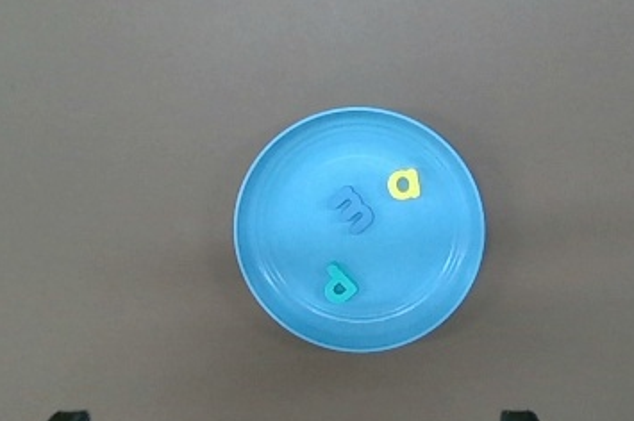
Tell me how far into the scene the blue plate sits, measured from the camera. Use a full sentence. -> From the viewpoint of this photo, the blue plate is 563 mm away.
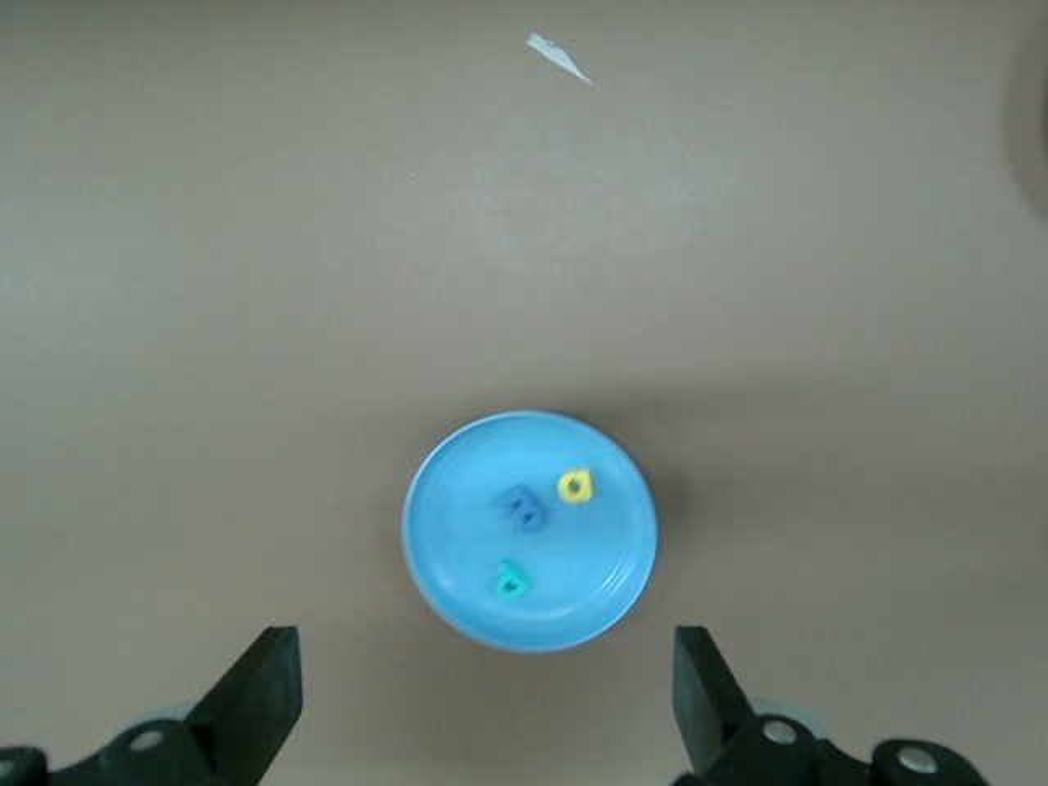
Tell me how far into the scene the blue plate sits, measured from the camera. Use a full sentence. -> From the viewpoint of this photo, the blue plate is 517 mm away.
